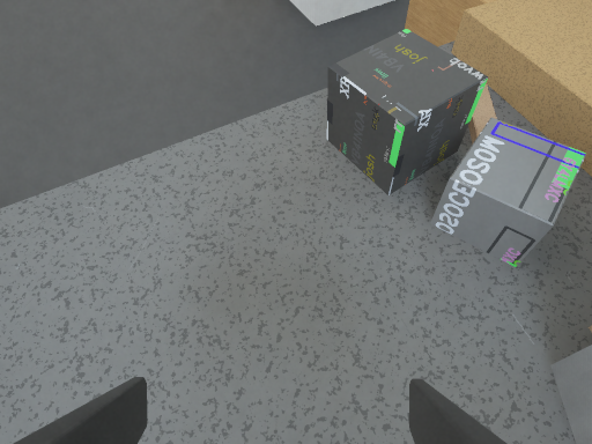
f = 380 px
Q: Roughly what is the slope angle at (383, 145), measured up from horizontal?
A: 90 deg
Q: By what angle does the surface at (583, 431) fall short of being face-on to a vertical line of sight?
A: 90 deg
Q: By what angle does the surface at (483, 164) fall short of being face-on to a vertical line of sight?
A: 0 deg
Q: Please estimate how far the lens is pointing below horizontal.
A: 56 deg
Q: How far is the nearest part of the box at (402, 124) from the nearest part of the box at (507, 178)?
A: 1.5 cm
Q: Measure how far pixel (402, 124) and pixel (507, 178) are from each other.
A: 6.4 cm
